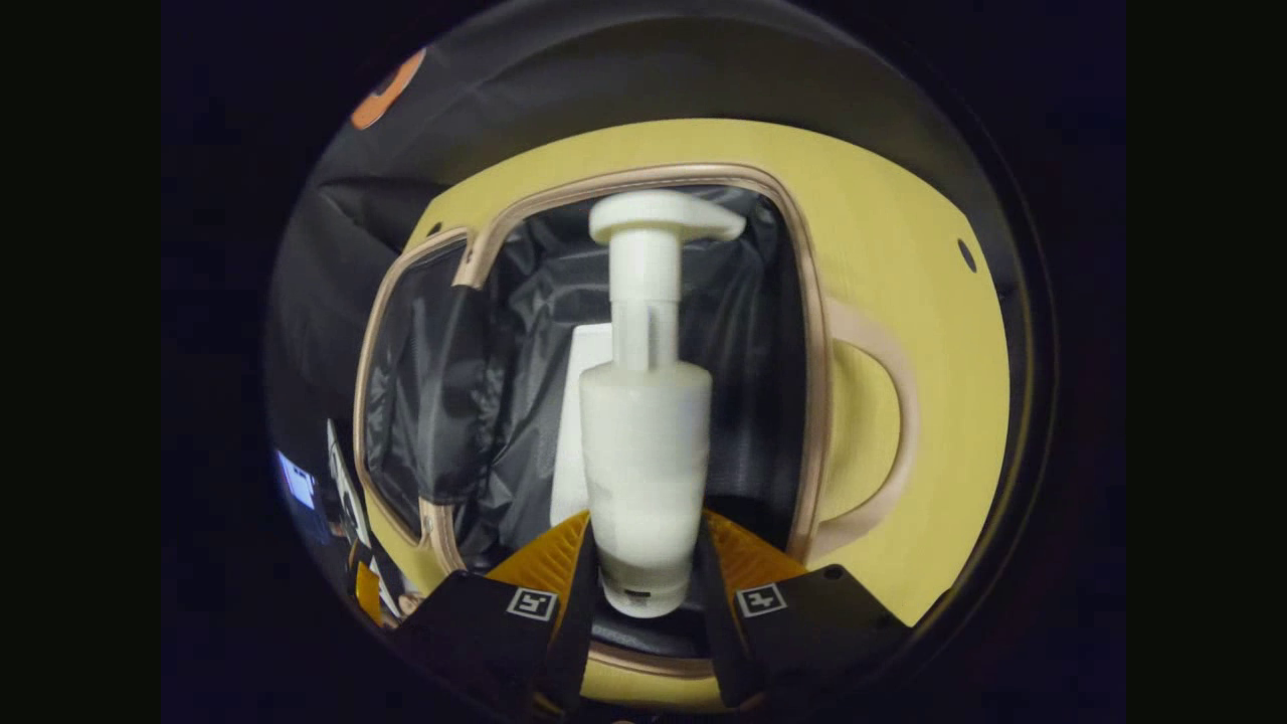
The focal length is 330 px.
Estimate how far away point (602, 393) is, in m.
0.092
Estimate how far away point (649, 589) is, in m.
0.108
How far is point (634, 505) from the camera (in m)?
0.097
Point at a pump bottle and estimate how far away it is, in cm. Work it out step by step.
Location: (644, 453)
Opposite edges: (579, 393), (710, 412)
Apparent size = sqrt((710 - 579)**2 + (412 - 393)**2) = 132 px
Real size ~ 3.9 cm
Depth = focal length * real size / apparent size = 330 * 3.9 / 132 = 9.8 cm
